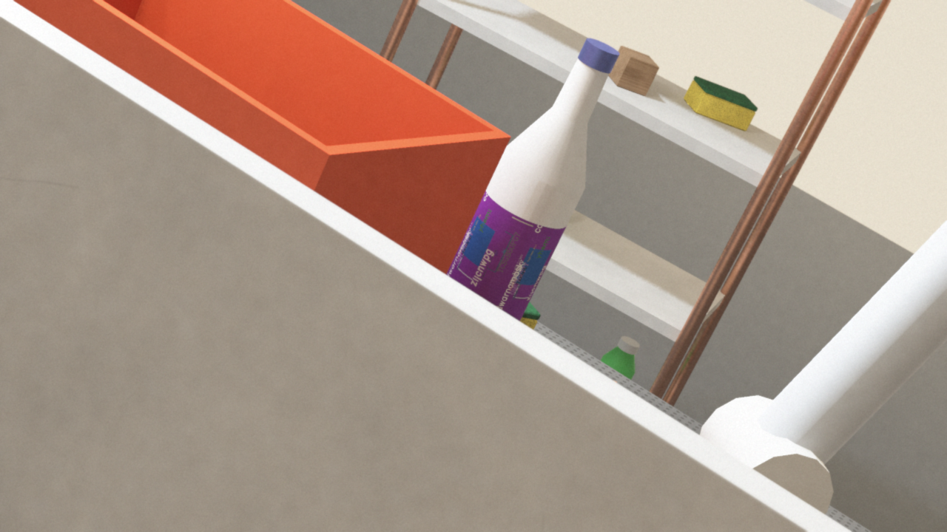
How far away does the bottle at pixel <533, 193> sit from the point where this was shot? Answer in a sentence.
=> It's roughly 1.46 m from the lens.
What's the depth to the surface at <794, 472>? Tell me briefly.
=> Roughly 1.26 m.
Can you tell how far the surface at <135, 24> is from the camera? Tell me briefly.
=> 1.25 m.
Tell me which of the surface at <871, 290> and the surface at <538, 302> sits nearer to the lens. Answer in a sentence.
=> The surface at <538, 302> sits closer.
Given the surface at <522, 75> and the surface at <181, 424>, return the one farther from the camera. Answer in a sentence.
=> The surface at <522, 75> lies farther out.
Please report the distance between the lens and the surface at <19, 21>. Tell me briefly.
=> Close to 0.67 m.
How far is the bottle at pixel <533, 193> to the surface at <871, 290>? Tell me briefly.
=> Close to 3.66 m.
